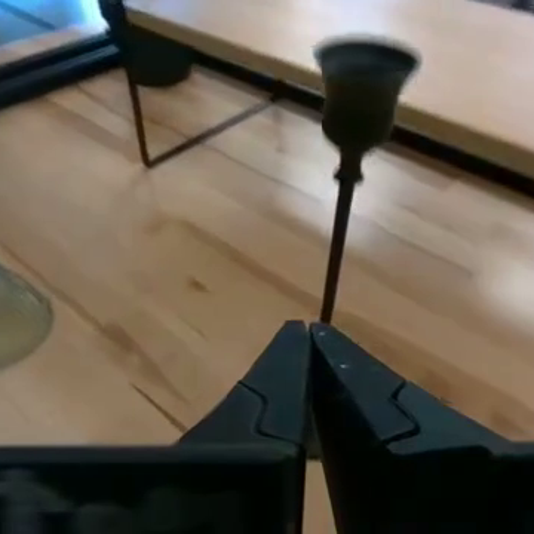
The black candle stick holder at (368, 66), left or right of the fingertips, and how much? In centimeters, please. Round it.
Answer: 2 cm right
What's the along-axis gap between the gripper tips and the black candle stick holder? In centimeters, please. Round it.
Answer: about 6 cm
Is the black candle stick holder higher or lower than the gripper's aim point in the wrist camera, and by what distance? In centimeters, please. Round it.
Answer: 6 cm up
